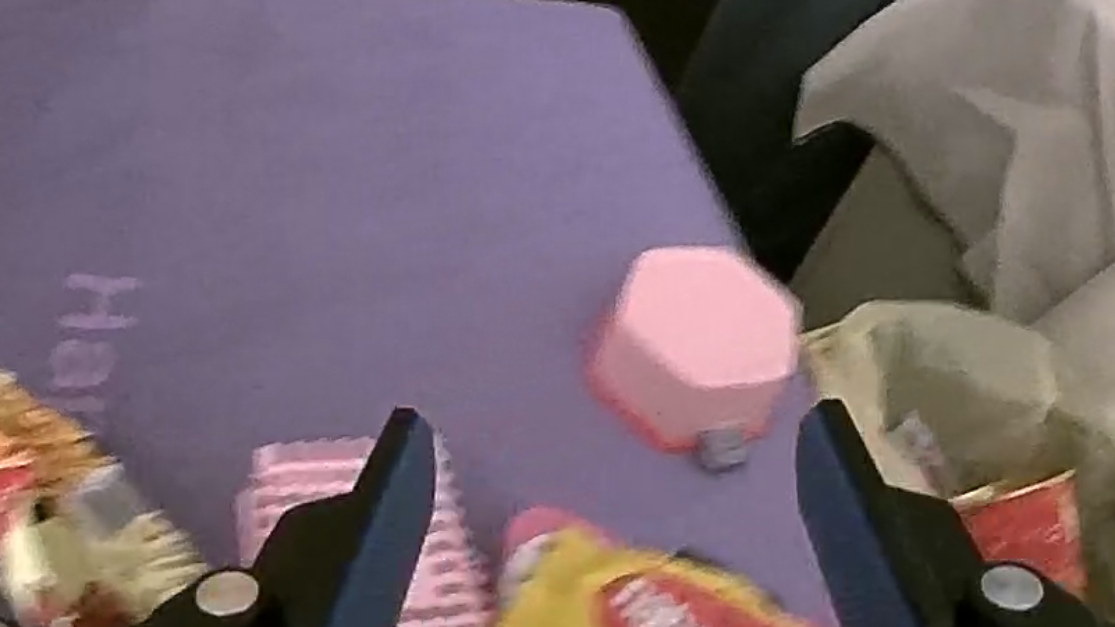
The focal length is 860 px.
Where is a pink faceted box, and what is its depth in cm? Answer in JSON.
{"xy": [692, 354], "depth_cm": 25.8}
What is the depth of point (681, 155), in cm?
39.0
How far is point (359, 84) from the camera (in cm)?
35.9
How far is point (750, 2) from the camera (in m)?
0.54
